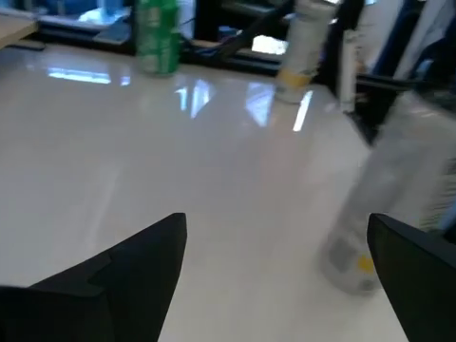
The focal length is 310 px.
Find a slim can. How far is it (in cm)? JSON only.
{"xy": [307, 33], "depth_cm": 44.8}
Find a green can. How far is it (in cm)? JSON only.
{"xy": [153, 25], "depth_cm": 45.2}
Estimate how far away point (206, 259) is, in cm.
24.2
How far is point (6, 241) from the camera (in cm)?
22.2
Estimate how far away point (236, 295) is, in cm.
22.2
